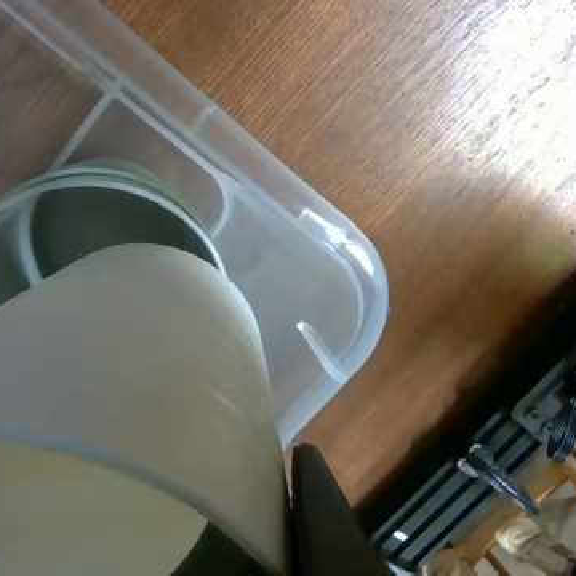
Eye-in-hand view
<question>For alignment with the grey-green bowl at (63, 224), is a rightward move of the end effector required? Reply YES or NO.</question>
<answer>NO</answer>
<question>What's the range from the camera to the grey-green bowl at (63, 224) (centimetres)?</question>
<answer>23.7 cm</answer>
